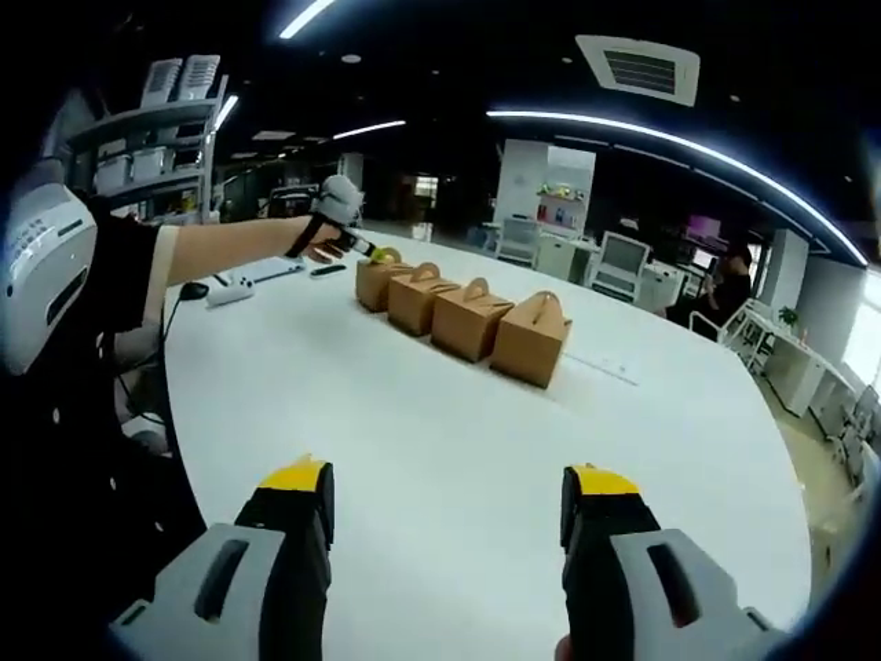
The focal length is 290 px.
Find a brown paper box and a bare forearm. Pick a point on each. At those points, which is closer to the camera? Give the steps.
Brown paper box: pixel (415, 292), depth ≈ 48.5 cm
Bare forearm: pixel (207, 248), depth ≈ 30.4 cm
Comparison: 30.4 < 48.5
Closer: bare forearm
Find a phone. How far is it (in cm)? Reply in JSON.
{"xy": [322, 271], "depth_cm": 75.6}
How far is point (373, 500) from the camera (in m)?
0.222
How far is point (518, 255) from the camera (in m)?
3.353
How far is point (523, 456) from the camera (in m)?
0.290
